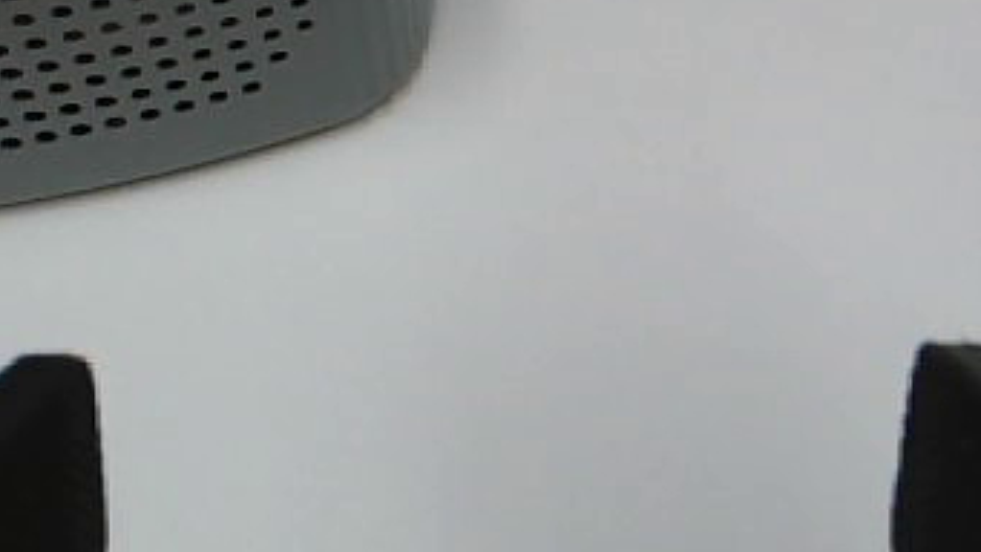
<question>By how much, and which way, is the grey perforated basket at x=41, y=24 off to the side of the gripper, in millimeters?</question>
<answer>119 mm to the left</answer>
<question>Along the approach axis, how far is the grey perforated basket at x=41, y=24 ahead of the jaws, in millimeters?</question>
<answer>Approx. 264 mm</answer>
